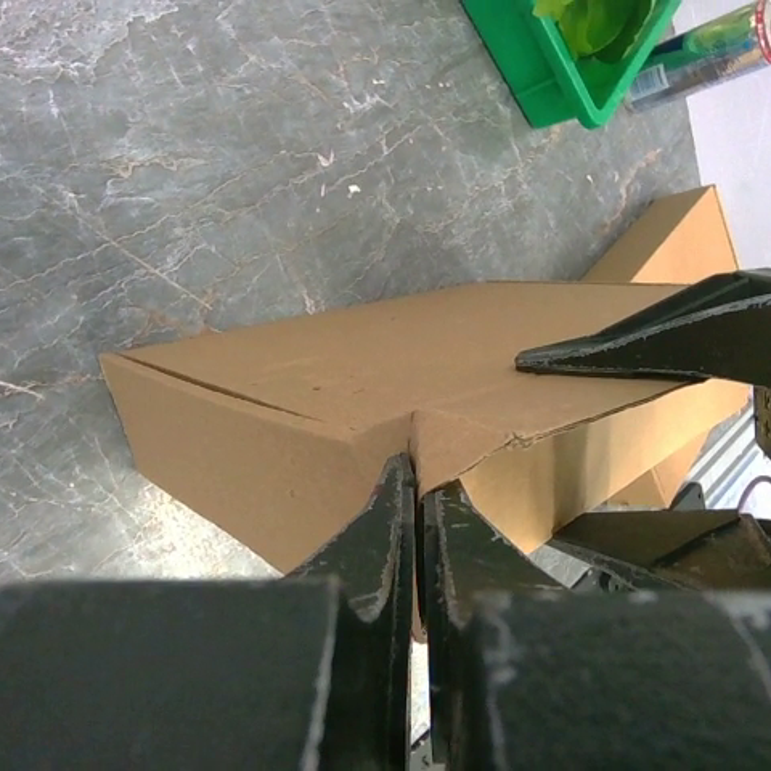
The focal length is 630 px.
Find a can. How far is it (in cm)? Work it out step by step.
Pixel: (744, 40)
Edge pixels: (695, 29), (715, 83)
Size in the image = sqrt((715 - 695)^2 + (83 - 29)^2) = 58 px
Physical size: about 4.9 cm
Distance from the camera = focal length * physical size / size in the image = 630 * 4.9 / 58 = 53.2 cm
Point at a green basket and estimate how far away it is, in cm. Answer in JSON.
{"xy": [558, 89], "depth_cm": 46.3}
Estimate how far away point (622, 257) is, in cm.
54.7
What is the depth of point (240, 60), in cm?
33.9
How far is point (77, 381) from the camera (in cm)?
28.3
